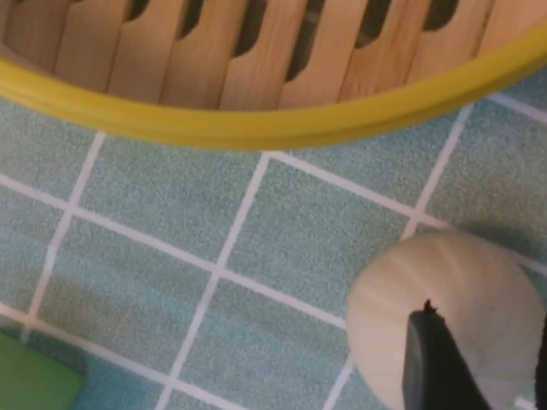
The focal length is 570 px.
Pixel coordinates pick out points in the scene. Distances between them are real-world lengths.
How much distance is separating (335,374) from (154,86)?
0.333 ft

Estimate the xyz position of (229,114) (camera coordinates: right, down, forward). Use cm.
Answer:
(-0.8, -1.7, 10.5)

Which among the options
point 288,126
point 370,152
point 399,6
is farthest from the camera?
point 370,152

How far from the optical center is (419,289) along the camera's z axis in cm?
14.0

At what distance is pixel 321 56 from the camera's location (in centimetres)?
14.2

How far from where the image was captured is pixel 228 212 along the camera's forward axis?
0.568 ft

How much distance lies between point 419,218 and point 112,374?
0.351 ft

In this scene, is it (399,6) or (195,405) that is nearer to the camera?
(399,6)

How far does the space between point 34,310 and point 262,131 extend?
0.375 feet

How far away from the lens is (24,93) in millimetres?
108

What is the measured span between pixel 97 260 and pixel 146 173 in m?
0.031

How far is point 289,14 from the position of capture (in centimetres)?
14.1

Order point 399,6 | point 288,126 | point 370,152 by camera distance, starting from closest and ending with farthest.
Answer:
1. point 288,126
2. point 399,6
3. point 370,152

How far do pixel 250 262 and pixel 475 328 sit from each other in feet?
0.224

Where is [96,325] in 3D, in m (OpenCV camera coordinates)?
(-0.056, 0.038, 0.178)

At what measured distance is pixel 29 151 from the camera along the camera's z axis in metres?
0.174

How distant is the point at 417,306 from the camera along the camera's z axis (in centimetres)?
13.7

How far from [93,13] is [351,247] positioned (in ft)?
0.314

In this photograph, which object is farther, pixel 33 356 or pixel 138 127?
pixel 33 356

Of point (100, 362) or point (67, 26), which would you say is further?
point (100, 362)

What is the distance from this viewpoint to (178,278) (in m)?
0.175

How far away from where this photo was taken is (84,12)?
5.60 inches

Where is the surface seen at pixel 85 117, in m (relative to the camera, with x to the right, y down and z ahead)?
(-0.035, -0.017, 0.108)
